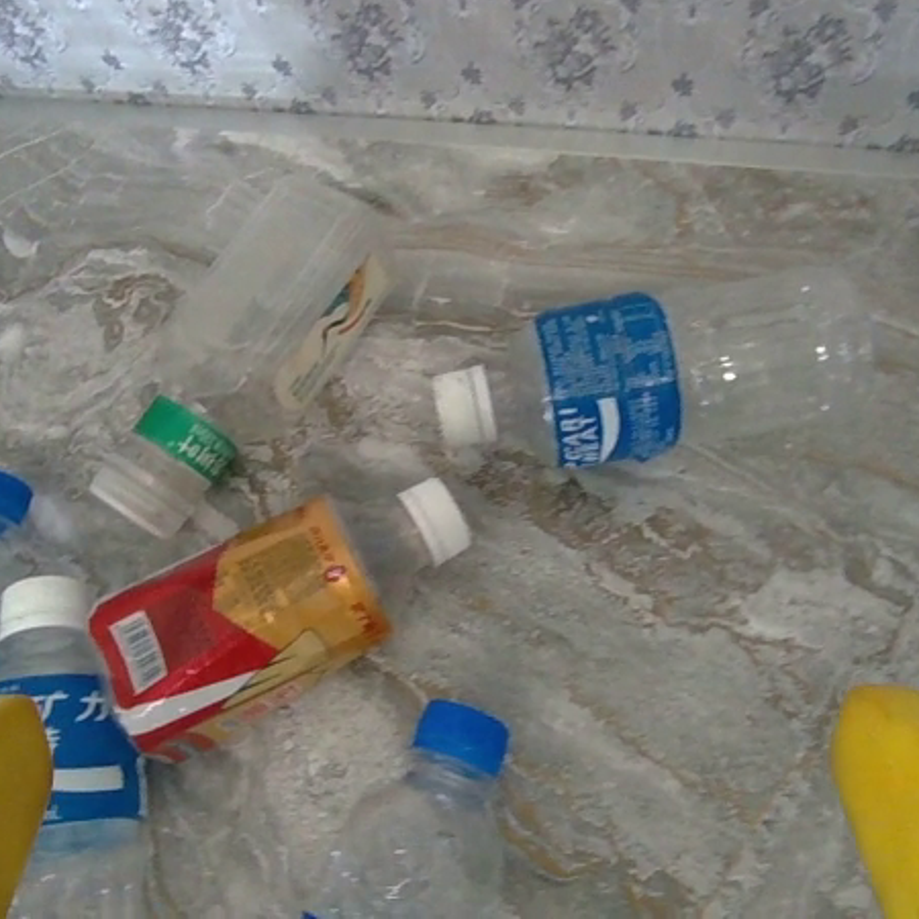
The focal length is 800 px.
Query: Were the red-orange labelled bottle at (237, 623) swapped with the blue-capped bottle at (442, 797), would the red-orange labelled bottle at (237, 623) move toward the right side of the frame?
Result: Yes
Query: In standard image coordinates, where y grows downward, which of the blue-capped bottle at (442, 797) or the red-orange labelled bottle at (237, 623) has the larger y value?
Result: The blue-capped bottle
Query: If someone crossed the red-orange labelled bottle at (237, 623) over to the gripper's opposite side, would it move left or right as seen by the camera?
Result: Right
